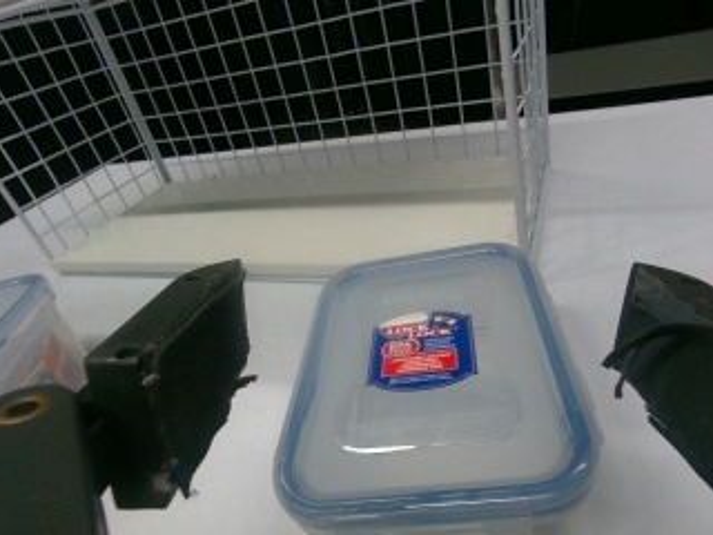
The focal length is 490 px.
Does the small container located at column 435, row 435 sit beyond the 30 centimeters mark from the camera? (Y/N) N
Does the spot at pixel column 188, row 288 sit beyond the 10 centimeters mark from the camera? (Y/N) N
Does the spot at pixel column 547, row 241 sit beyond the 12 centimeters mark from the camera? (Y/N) Y
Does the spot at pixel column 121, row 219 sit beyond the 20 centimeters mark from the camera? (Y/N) Y
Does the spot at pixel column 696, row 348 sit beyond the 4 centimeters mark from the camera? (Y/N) Y
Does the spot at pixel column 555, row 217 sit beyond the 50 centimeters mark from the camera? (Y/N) N
